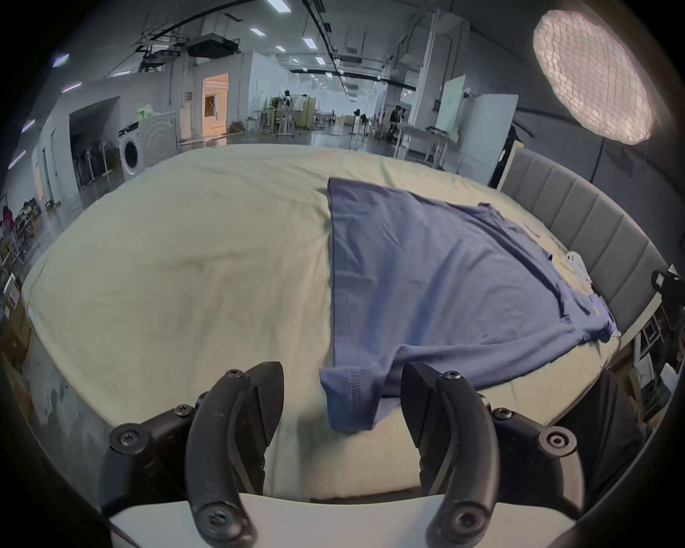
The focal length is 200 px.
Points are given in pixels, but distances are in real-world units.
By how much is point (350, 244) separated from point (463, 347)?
181mm

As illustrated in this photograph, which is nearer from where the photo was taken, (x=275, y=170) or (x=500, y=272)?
(x=500, y=272)

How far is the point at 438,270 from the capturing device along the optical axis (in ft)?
0.83

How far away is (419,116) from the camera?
4.17m

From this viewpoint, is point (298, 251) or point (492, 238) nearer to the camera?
point (298, 251)

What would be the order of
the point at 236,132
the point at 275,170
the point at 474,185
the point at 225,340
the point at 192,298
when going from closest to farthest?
the point at 225,340, the point at 192,298, the point at 275,170, the point at 474,185, the point at 236,132

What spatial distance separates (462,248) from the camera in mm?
315

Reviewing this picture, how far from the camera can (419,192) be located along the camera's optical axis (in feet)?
1.66

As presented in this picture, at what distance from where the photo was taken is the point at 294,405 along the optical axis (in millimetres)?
122

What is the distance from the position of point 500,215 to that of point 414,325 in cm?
54.2

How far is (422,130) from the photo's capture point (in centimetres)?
247.3

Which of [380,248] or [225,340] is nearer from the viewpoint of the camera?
[225,340]

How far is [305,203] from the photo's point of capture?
34.1 centimetres

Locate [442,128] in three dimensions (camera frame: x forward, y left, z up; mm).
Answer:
(3026, -1985, 2903)

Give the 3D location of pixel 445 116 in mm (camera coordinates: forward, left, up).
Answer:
(2893, -2055, 3173)

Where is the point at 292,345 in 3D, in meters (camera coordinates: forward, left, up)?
(0.157, 0.041, -0.058)

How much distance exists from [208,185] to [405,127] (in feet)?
10.34

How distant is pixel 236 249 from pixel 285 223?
0.09 metres

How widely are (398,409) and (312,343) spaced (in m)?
0.09

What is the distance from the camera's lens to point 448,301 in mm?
214

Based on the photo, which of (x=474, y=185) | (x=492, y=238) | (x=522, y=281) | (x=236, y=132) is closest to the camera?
(x=522, y=281)

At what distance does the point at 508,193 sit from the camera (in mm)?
912

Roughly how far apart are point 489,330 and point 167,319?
345 mm
